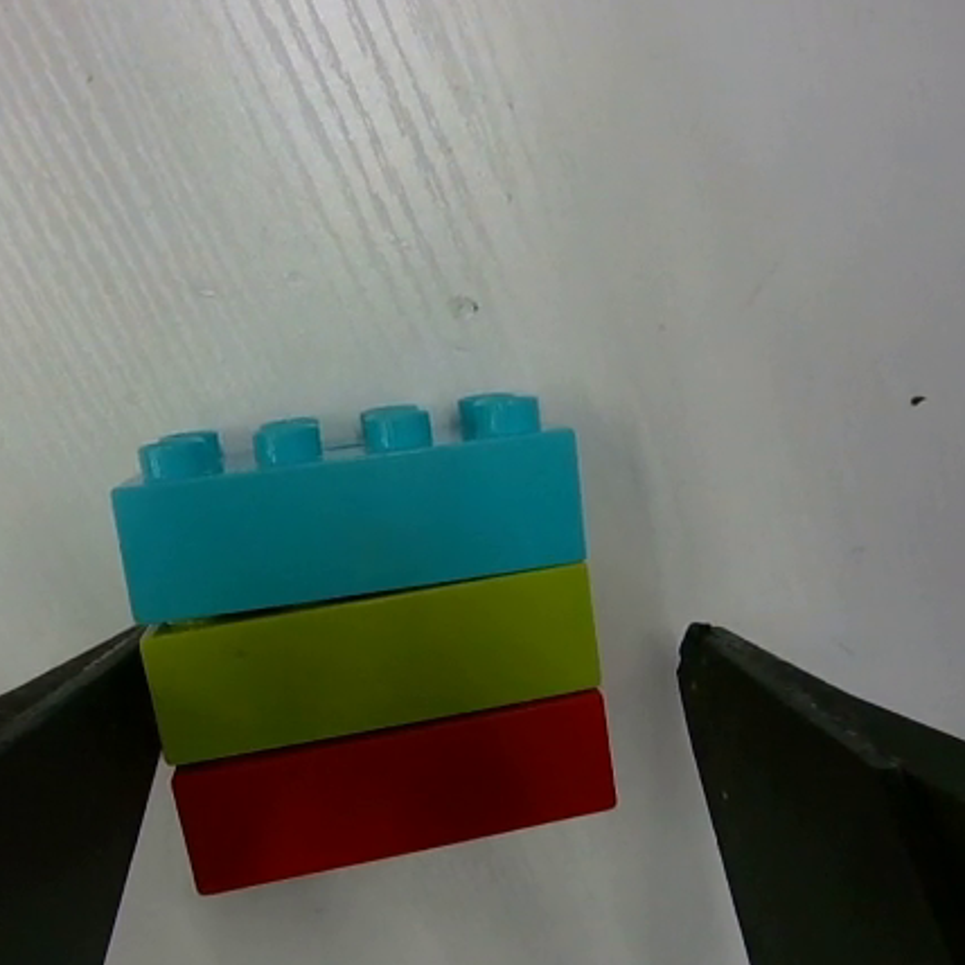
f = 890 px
When a scanner sweeps this picture from top to bottom, does it reach the red brick located at <395, 790> earlier than the teal brick located at <350, 521>?
Answer: no
Calling sorted(objects, key=lambda o: o.y) on pixel coordinates with y pointing down, which is last, the red brick located at <395, 790> or the teal brick located at <350, 521>?
Answer: the red brick
